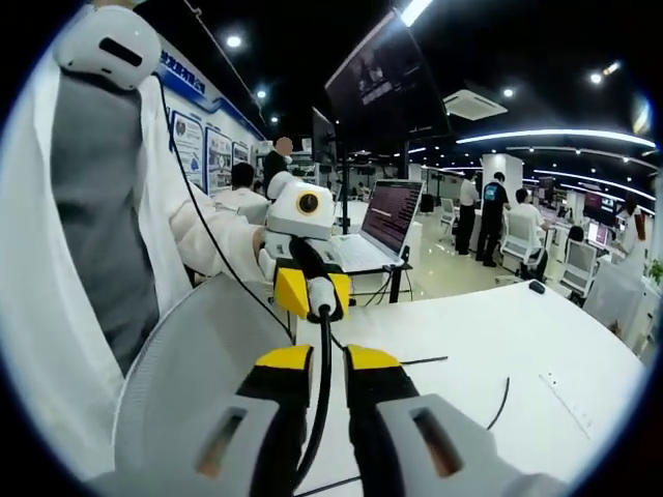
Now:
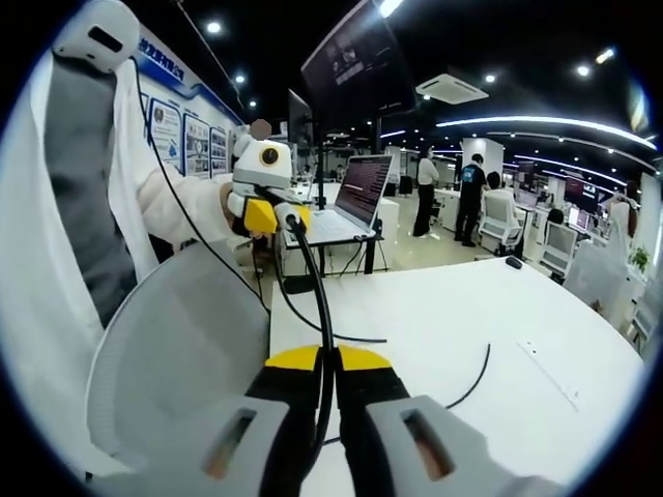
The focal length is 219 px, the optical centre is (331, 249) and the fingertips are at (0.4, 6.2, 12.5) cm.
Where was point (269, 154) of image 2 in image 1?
[308, 201]
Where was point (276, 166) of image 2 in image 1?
[315, 214]
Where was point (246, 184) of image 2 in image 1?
[280, 235]
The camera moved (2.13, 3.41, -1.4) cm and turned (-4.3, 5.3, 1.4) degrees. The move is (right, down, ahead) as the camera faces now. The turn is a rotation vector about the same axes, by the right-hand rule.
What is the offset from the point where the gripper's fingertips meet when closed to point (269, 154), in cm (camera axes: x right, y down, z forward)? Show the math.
Same point in image 1: (308, 201)
Lens distortion: too large to triangulate
Depth by eye: about 26.0 cm
Right of the camera: about -8.0 cm
Down from the camera: about -12.5 cm
From the fingertips = (right, down, depth) - fingertips = (-8.0, -12.5, 26.0) - (0.4, 6.2, 12.5) = (-8.4, -18.7, 13.5) cm
Between the fingers? no
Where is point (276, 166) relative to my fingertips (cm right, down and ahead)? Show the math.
Same point in image 1: (315, 214)
Lens distortion: too large to triangulate
Depth by eye: about 27.0 cm
Right of the camera: about -7.3 cm
Down from the camera: about -11.1 cm
From the fingertips = (right, down, depth) - fingertips = (-7.3, -11.1, 27.0) - (0.4, 6.2, 12.5) = (-7.7, -17.3, 14.5) cm
Between the fingers? no
